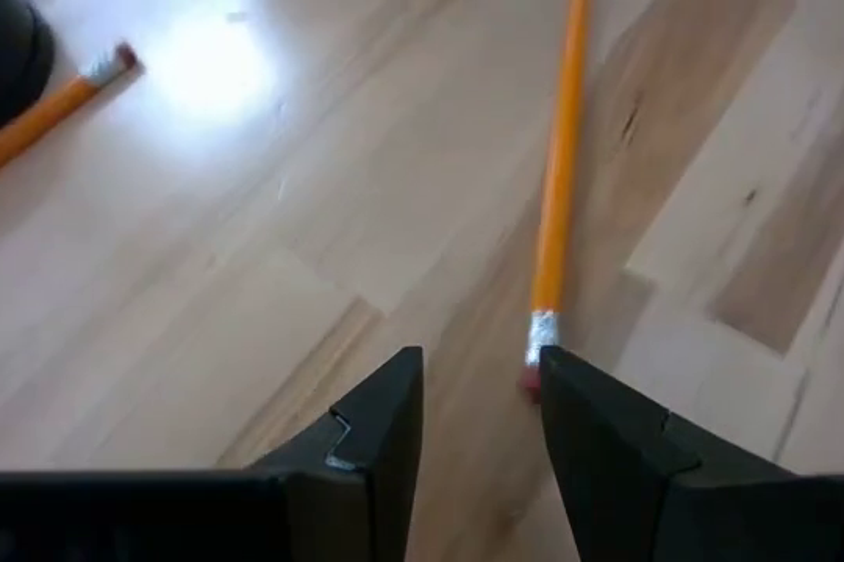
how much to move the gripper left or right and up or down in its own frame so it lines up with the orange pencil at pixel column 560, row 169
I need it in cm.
Right 2.5 centimeters, up 3.6 centimeters
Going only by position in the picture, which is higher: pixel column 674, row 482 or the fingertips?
The fingertips
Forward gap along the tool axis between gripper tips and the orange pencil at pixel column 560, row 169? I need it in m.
Around 0.061 meters
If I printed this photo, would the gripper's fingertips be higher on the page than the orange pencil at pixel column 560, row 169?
No
